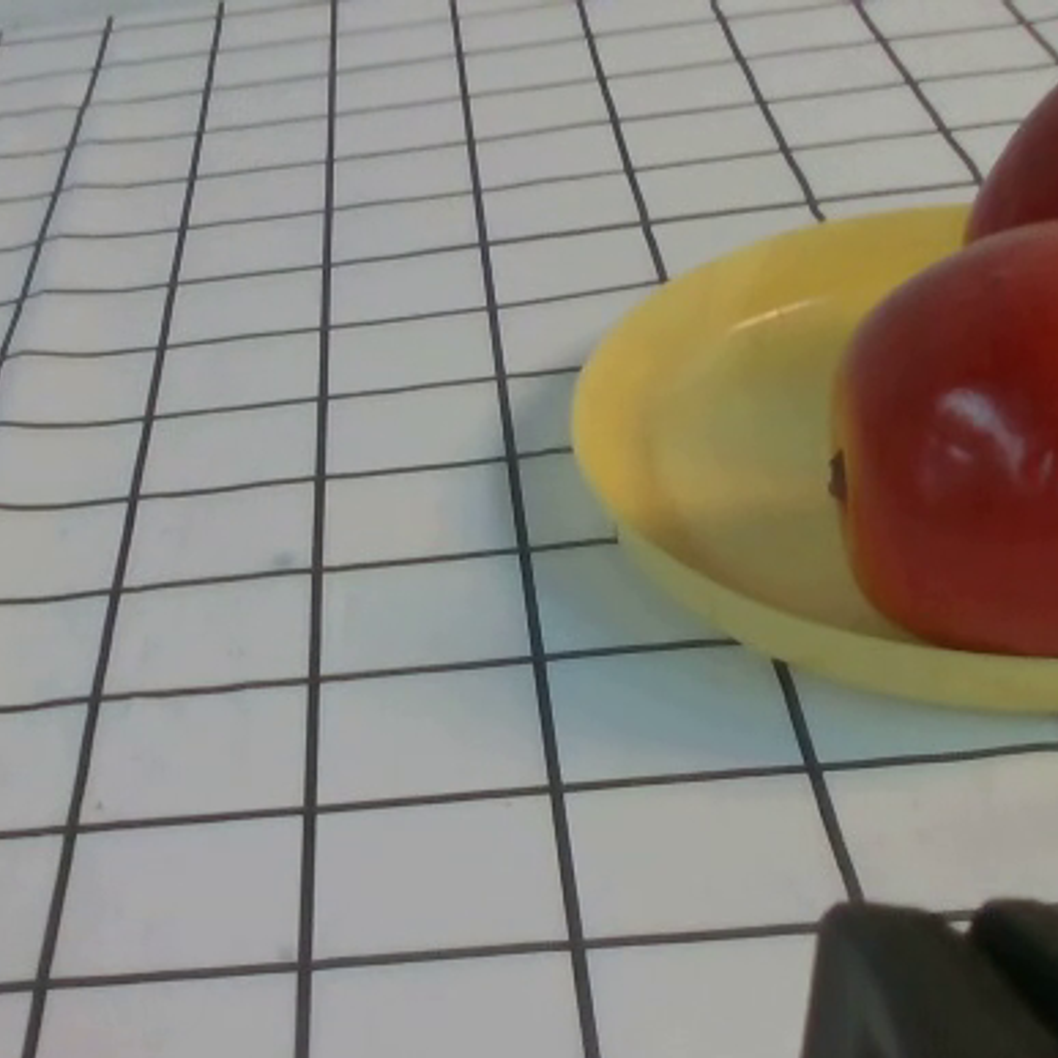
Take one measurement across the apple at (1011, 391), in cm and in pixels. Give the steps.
True span ≈ 7.4 cm
Edges: (1011, 228), (1011, 654)
Span in pixels = 654 − 228 = 426 px
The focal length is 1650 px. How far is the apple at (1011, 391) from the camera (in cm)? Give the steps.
Depth = focal length × true span ÷ span in pixels = 1650 × 7.4 ÷ 426 = 28.7 cm
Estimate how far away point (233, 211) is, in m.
0.551
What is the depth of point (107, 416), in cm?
45.6
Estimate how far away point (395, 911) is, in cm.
29.8
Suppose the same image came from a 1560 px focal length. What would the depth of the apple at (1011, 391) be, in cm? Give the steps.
Depth = focal length × true span ÷ span in pixels = 1560 × 7.4 ÷ 426 = 27.1 cm
